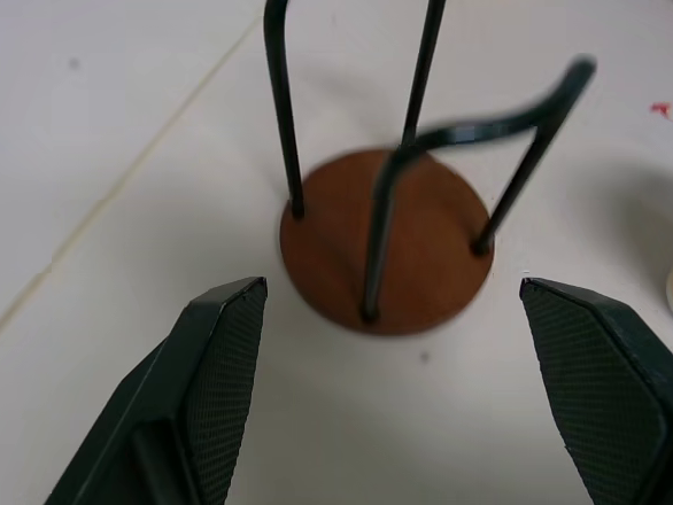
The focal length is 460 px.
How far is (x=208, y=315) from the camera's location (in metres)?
0.07

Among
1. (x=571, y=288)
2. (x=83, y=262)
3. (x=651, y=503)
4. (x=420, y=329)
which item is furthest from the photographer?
(x=83, y=262)

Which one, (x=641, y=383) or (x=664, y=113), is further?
(x=664, y=113)

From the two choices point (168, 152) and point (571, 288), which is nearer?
point (571, 288)

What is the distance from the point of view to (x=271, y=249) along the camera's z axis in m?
0.23

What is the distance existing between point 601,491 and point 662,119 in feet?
0.92

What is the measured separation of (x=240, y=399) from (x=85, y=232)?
208mm

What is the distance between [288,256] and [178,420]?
0.548 ft

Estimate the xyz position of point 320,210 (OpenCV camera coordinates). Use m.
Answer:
(-0.008, -0.022, 0.238)

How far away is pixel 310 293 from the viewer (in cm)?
21.5

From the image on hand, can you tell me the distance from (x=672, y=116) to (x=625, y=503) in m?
0.29

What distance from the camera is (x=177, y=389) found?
62mm

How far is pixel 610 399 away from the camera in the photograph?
2.70 inches

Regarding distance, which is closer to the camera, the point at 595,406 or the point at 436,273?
the point at 595,406

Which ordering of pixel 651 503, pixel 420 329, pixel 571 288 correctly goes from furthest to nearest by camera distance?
1. pixel 420 329
2. pixel 571 288
3. pixel 651 503

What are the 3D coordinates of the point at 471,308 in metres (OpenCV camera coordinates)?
(0.065, 0.027, 0.216)

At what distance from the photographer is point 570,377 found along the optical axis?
0.267ft

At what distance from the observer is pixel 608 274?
223 mm

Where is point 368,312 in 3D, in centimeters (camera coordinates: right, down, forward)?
(1.4, 2.7, 20.5)

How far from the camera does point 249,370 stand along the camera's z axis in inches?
3.52

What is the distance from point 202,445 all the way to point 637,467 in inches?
2.47

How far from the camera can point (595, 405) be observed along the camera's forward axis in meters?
0.07

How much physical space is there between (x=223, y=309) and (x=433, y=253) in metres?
0.16
